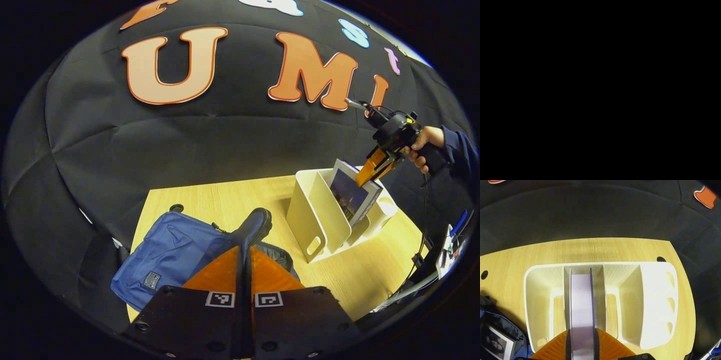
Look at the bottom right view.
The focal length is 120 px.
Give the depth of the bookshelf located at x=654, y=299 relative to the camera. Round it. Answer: Around 23 centimetres.
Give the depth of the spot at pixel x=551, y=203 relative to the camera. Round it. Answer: Around 24 centimetres.
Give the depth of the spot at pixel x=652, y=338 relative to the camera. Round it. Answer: Around 20 centimetres.
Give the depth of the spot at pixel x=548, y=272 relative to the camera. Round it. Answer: Around 23 centimetres.
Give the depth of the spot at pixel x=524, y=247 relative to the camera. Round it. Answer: Around 43 centimetres.
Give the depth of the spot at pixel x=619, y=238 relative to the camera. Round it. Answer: Around 49 centimetres.
